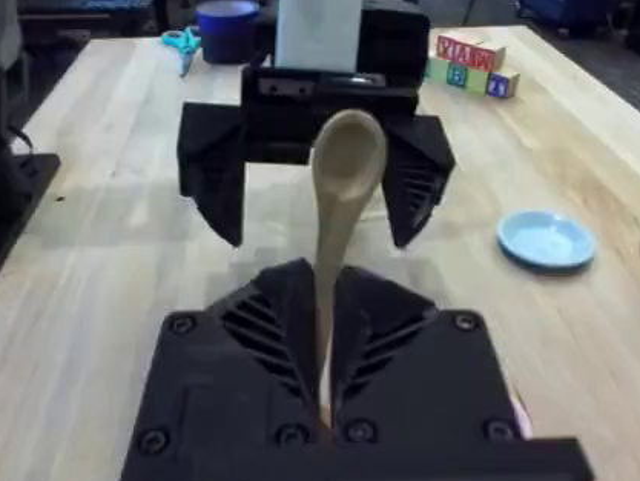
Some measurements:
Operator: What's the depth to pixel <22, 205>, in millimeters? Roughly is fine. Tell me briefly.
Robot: Roughly 521 mm.
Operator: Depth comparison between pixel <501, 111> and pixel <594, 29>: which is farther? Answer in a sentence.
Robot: It would be pixel <594, 29>.
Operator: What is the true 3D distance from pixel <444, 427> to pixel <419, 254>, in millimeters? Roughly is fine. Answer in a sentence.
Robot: It's about 372 mm.
